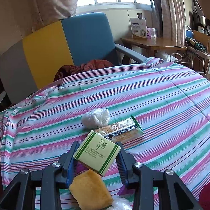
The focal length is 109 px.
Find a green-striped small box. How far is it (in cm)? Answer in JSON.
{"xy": [97, 155], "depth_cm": 8.5}
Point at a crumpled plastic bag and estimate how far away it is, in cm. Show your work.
Position in the image: (95, 118)
Opposite edges: (81, 122), (109, 114)
Size in the image = √((109 - 81)² + (122 - 114)²) = 29 px
Real size ≈ 7.0 cm
Distance from the camera = focal length · real size / size in the image = 109 · 7.0 / 29 = 26.3 cm
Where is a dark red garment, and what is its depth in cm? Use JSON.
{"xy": [85, 67], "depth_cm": 52.1}
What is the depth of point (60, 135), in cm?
27.0
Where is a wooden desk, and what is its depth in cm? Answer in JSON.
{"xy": [152, 44], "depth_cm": 65.5}
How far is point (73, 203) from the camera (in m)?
0.150
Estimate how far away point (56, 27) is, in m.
0.625
